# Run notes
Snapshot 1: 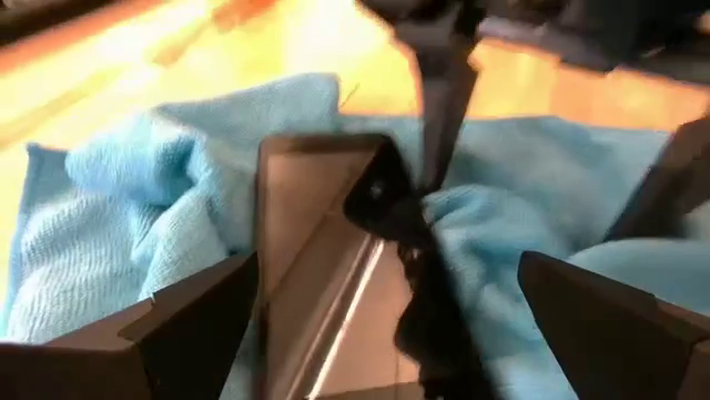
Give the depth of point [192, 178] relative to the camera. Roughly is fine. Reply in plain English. I'd say 7in.
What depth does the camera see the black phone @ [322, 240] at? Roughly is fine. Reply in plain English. Depth: 7in.
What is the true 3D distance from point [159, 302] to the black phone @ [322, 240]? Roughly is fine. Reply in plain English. I get 4in.
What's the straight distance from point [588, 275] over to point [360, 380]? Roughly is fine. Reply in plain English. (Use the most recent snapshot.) My estimate is 3in.
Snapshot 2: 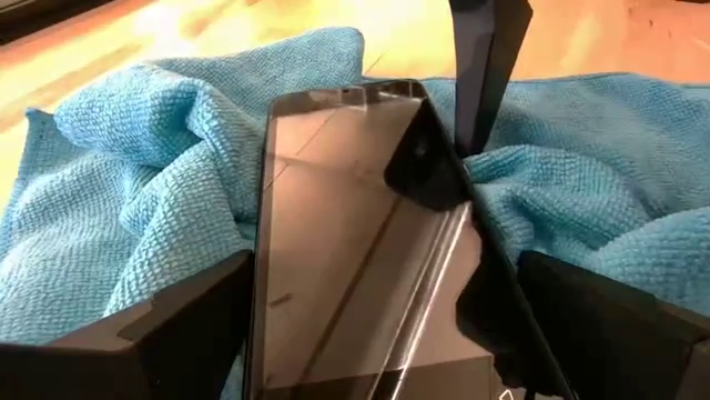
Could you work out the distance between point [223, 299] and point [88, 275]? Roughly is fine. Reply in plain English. Around 3in, point to point.
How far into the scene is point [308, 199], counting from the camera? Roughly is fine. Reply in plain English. 5in from the camera.
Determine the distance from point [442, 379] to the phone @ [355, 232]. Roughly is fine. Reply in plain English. The distance is about 2in.
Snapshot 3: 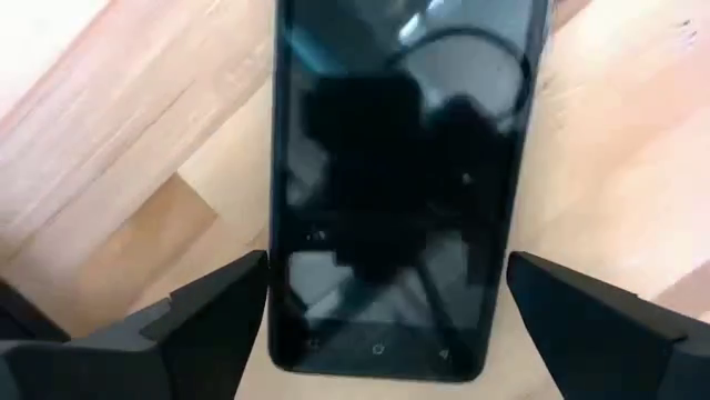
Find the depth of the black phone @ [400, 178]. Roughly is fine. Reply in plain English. 4in or so.
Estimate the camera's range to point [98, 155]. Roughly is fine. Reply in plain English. 5in.
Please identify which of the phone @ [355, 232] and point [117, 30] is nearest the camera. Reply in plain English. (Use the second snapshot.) The phone @ [355, 232], I think.
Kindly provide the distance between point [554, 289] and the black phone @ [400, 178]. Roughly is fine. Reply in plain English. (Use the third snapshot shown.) Roughly 2in.
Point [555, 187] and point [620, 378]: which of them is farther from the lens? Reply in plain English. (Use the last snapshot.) It would be point [555, 187].
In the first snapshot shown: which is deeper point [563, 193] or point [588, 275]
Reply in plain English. Point [563, 193] is more distant.
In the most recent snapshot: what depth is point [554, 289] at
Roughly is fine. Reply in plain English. The depth is 3in.
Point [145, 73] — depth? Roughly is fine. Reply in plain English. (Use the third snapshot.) It's about 4in away.
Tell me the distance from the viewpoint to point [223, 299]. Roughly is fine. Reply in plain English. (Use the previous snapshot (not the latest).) It's 3in away.
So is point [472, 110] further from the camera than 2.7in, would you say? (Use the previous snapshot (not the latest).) yes
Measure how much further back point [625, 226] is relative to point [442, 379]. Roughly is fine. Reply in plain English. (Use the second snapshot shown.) Looks like 1in.
